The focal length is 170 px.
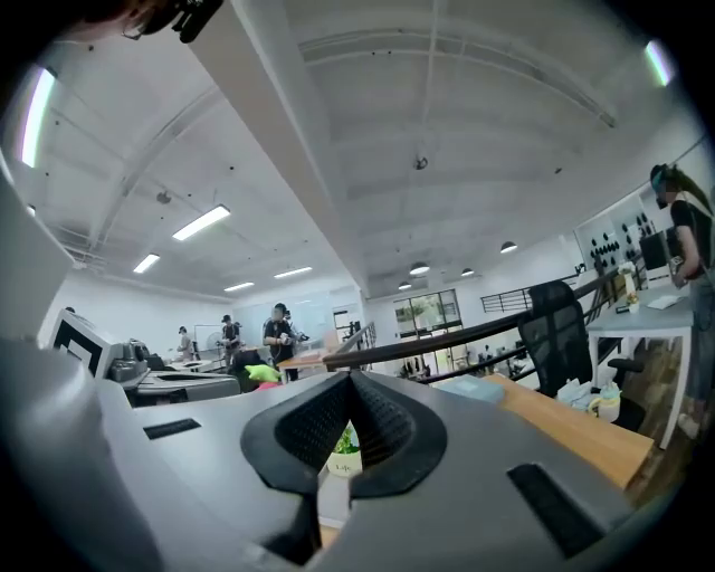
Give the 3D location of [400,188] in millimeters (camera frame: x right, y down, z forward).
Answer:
(919, -2009, 3053)

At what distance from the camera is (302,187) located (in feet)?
3.550

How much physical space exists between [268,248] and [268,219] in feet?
4.558

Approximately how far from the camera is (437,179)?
2.862 m

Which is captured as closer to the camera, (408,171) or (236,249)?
(408,171)

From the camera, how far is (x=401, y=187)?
3.027m

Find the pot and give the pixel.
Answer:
(341,458)

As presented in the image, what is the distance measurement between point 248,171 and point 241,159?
0.808 ft

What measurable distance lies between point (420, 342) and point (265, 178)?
3.075 metres

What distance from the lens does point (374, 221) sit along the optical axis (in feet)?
13.539

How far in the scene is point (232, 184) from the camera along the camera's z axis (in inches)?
85.03

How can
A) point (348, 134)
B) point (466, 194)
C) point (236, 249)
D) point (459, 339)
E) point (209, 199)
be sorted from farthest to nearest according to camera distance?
point (236, 249)
point (466, 194)
point (209, 199)
point (348, 134)
point (459, 339)

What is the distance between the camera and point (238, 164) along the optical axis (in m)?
1.848

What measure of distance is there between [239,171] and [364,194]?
2.272 meters

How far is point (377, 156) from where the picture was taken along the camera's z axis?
89.29 inches

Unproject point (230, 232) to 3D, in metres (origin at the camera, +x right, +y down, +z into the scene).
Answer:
(-2.929, -1.303, 3.368)

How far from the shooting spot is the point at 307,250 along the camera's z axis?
200.40 inches

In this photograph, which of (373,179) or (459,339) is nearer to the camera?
(459,339)
